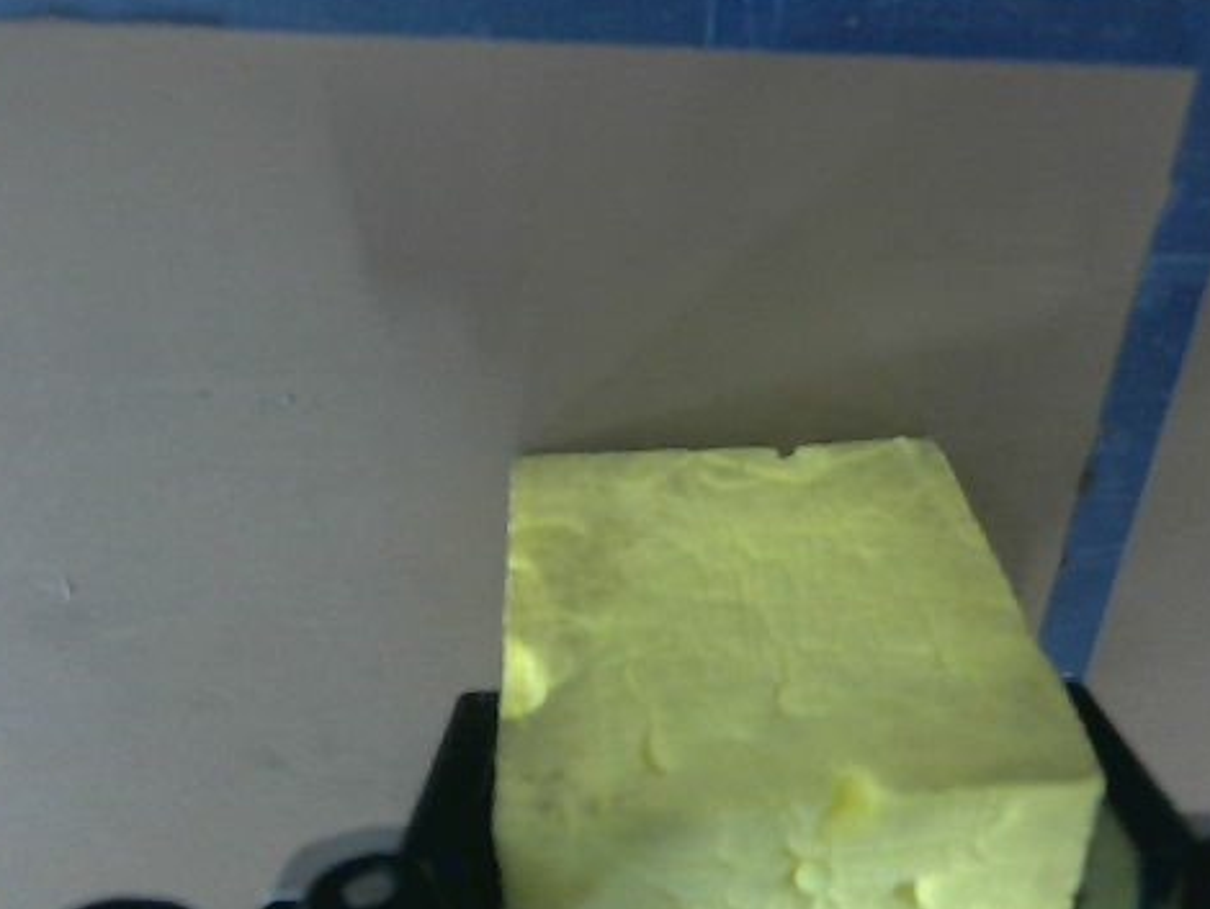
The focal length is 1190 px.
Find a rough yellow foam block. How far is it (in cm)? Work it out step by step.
Location: (783, 709)
Endpoints: (505, 684), (1056, 684)
Apparent span = 1056 - 505 = 551 px
True span ≈ 5.8 cm
Distance = focal length × true span / apparent span = 1190 × 5.8 / 551 = 12.5 cm
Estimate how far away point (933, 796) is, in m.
0.114
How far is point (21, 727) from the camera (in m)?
0.182
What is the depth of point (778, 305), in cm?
15.8
